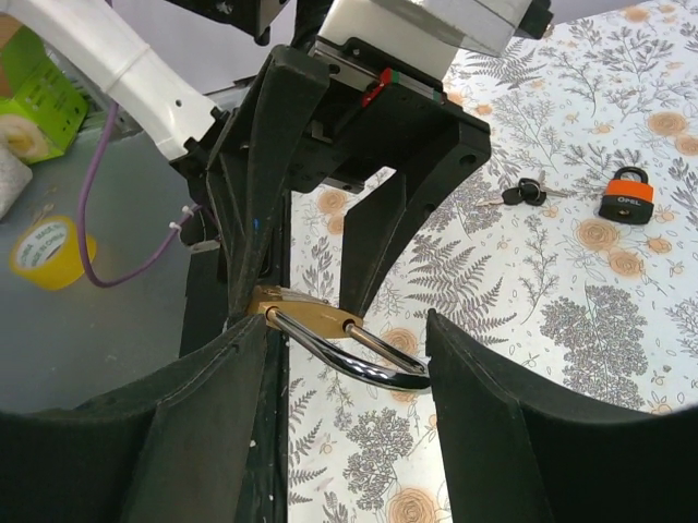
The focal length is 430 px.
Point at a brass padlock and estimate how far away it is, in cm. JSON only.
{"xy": [313, 313], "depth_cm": 20.6}
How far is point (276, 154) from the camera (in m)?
0.177
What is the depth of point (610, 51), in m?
0.577
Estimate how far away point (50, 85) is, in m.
0.744
